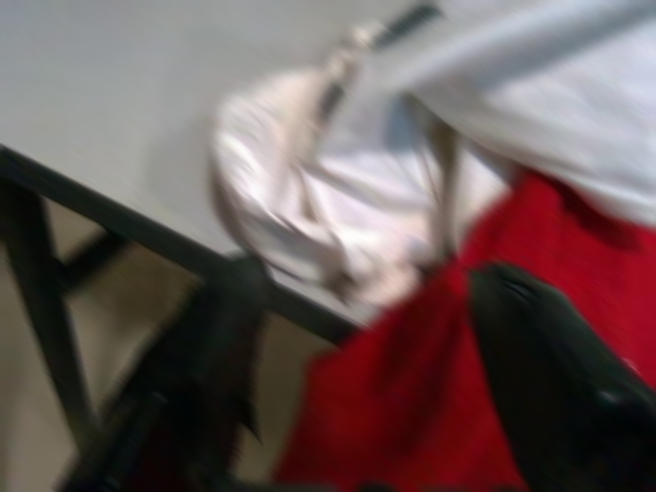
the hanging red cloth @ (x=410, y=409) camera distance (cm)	12.6
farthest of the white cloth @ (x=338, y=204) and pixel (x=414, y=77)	white cloth @ (x=338, y=204)
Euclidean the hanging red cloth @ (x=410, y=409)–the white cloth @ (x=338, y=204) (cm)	7.3
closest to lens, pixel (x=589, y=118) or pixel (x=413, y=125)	pixel (x=589, y=118)
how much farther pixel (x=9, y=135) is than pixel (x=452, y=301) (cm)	3.1
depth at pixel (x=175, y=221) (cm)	15.3
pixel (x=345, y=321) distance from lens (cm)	14.2
